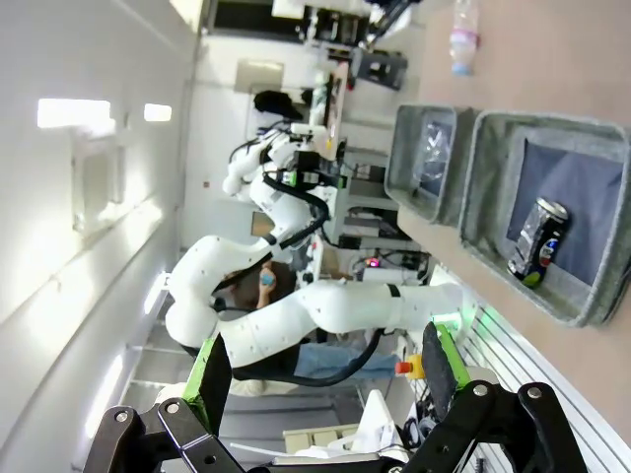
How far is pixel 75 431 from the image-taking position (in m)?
1.989

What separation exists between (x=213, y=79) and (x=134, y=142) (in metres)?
2.387

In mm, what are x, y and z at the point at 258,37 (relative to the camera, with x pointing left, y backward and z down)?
(853, -4952, -3231)

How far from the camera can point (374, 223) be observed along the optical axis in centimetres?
253.2

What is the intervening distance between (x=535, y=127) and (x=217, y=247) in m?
0.734

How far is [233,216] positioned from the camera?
18.725 ft

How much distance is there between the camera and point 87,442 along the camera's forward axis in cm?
213.1

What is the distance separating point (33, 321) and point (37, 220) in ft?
1.995

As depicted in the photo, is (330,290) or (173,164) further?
(173,164)

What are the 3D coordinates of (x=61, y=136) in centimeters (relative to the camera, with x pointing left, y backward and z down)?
(165.6, -189.1, -71.6)

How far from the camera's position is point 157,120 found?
384.9 centimetres

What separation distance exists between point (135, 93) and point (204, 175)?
95.61 inches

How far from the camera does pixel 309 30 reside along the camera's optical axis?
13.228 ft

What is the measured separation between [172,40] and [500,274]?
15.753ft

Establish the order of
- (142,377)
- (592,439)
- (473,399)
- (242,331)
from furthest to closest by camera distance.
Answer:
(142,377) > (242,331) > (592,439) > (473,399)

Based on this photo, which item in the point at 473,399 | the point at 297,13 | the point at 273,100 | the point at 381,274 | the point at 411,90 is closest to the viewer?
the point at 473,399

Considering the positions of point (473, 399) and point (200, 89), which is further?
point (200, 89)

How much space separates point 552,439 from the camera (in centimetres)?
6.8

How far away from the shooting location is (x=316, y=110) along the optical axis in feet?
7.476

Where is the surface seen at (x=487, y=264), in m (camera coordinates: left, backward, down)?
(-0.249, -0.477, 0.027)

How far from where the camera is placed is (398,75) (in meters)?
3.082

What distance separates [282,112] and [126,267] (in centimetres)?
326.5

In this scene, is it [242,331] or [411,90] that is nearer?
[242,331]
